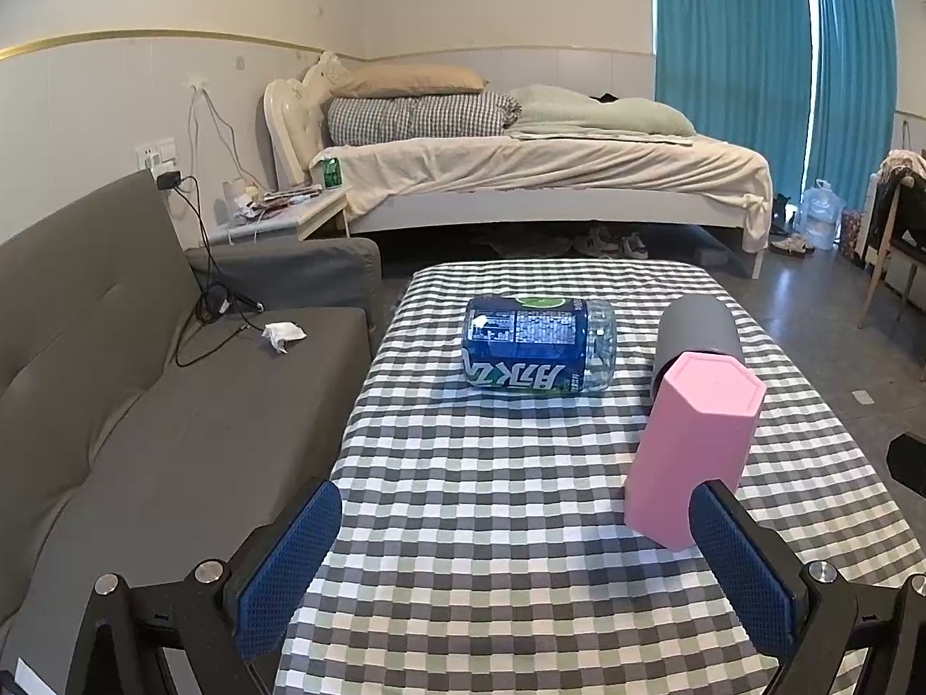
What is the real-world size of the blue-labelled plastic bottle seen at (x=543, y=345) at its longest? No need to be exact.
approx. 0.11 metres
Quick one: is the blue-labelled plastic bottle seen at (x=543, y=345) under 0.1 metres wide? Write 1 for yes and 0 for no.
1
Range to the pink hexagonal cup seen at (x=703, y=416)? No need to be exact.
approx. 0.17 metres
